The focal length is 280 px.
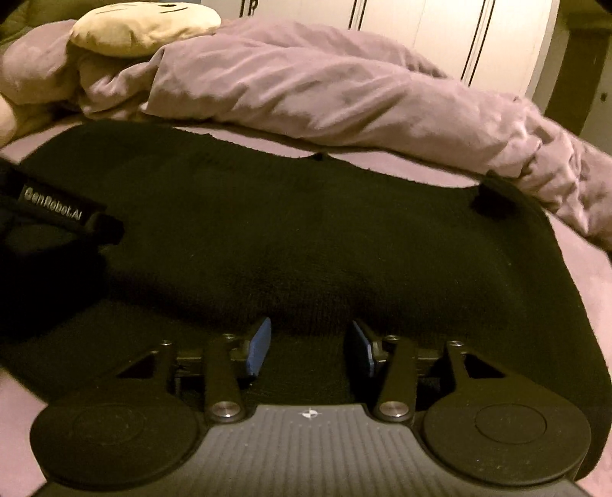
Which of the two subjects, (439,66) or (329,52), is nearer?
(329,52)

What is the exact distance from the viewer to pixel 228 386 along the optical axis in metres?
0.066

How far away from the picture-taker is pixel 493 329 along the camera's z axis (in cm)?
14.0

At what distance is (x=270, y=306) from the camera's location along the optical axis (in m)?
0.135

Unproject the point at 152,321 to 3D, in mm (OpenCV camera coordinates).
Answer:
(-79, 31, 125)

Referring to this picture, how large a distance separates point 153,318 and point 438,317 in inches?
5.80

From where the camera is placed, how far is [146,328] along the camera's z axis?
0.122 m

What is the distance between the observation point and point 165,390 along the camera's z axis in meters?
0.060

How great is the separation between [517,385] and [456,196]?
9.51 inches

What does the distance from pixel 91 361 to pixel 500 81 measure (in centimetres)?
212.5

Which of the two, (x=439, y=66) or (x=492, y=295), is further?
(x=439, y=66)

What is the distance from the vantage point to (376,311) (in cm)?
14.1

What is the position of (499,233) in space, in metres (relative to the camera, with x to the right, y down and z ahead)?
(0.164, -0.023, 0.209)

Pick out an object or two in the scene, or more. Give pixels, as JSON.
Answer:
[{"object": "cream cushion", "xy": [141, 27]}]

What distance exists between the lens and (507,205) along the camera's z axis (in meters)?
0.215

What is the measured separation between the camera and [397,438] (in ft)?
0.156

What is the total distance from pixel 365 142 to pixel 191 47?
1.016 feet

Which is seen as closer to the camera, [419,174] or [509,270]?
[509,270]
